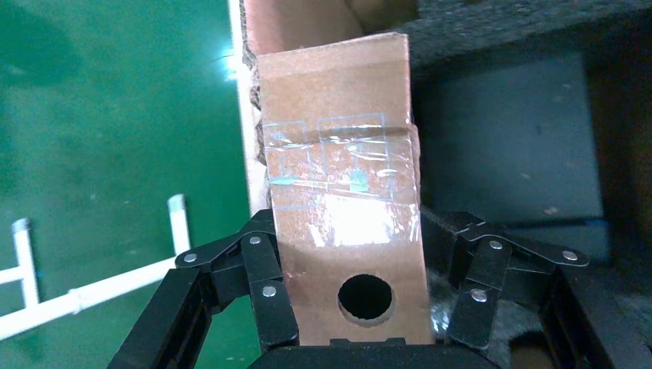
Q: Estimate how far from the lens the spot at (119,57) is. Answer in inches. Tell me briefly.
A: The spot at (119,57) is at a depth of 17.5 in.
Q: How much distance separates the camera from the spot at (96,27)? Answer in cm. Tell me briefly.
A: The z-distance from the camera to the spot at (96,27) is 44.8 cm.
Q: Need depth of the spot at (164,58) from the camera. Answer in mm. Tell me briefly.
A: Looking through the camera, the spot at (164,58) is about 433 mm away.
